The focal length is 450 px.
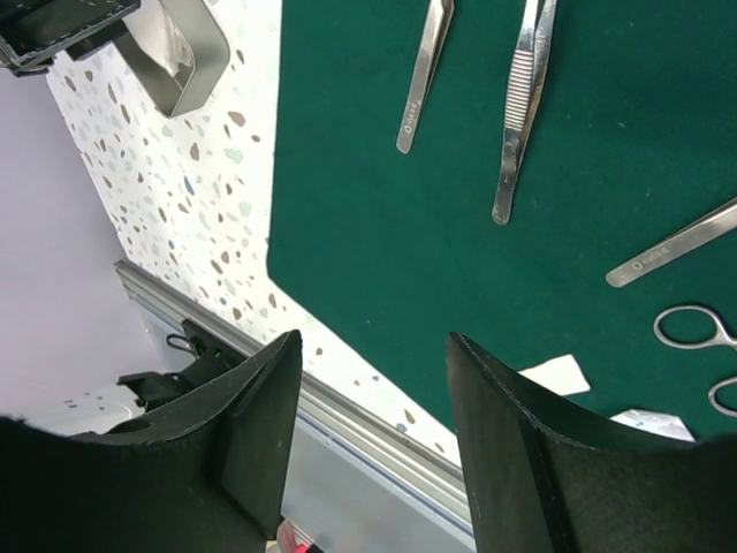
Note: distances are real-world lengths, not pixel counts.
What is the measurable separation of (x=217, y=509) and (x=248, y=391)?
2.5 centimetres

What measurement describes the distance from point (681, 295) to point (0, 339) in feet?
2.727

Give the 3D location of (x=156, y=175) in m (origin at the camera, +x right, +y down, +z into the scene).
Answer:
(-0.244, -0.119, 0.496)

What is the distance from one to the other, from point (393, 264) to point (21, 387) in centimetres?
71.5

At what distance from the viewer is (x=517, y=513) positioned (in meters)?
0.074

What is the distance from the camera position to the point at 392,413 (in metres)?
0.441

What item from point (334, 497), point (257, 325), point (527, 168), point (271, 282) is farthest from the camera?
point (334, 497)

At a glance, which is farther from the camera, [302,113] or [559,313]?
[302,113]

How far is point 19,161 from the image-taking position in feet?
1.938

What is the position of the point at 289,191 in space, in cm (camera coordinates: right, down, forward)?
(-6.9, -7.2, 35.6)

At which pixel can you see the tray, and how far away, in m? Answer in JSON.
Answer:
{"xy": [185, 52], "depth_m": 0.311}

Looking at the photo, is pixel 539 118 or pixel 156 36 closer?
pixel 539 118

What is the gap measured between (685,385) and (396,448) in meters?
0.304

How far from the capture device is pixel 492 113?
221mm

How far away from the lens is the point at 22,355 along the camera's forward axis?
0.691 m

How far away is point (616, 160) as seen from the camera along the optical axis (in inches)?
7.75

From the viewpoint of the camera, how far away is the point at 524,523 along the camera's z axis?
0.235ft

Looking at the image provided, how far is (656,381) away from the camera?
0.240 m
